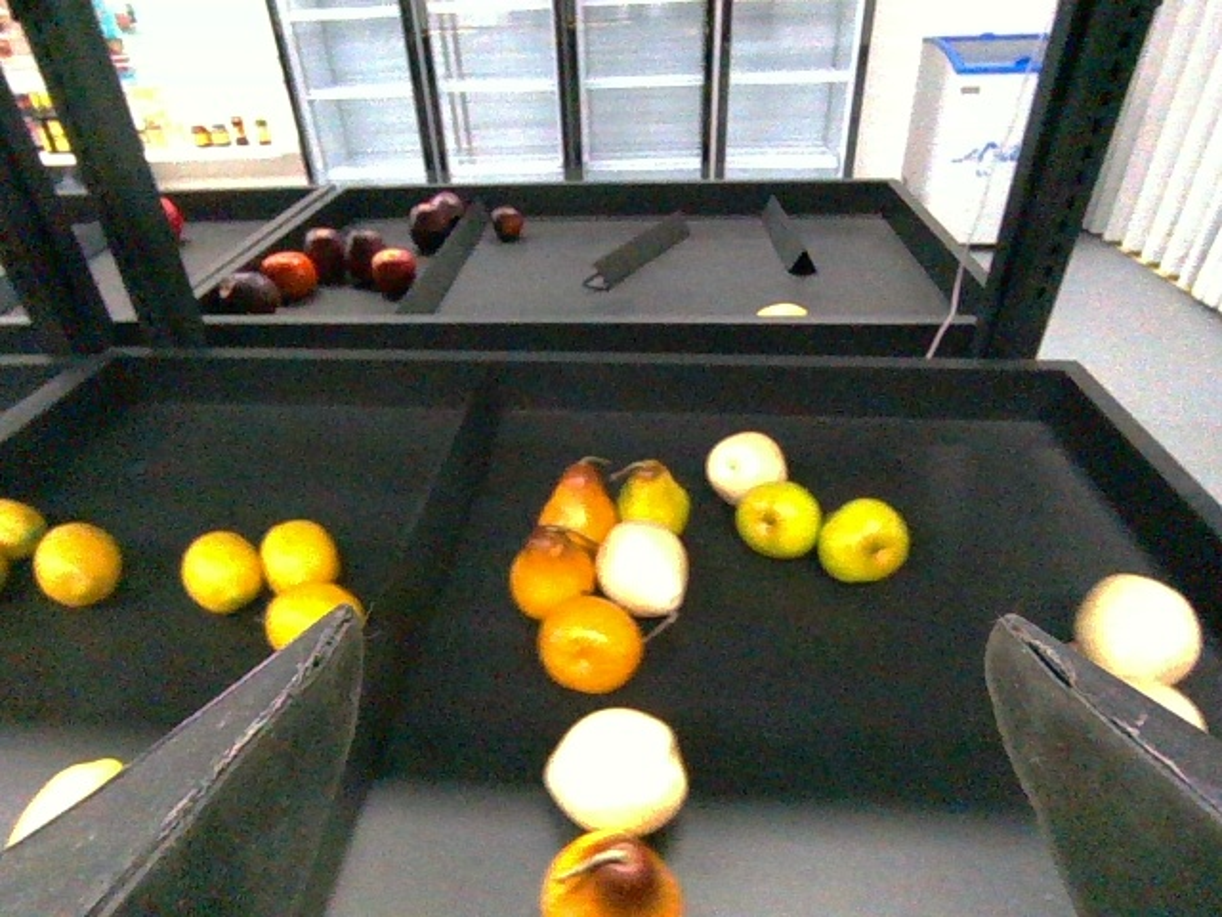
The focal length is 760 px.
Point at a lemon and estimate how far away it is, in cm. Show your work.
Pixel: (79, 558)
Opposite edges: (77, 522), (77, 606)
Apparent size = 606 - 522 = 84 px
Physical size ≈ 8.0 cm
Depth = focal length × physical size / apparent size = 760 × 8.0 / 84 = 72.4 cm
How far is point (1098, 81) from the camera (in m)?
0.709
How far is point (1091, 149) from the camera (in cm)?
75.2
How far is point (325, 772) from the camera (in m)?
0.088
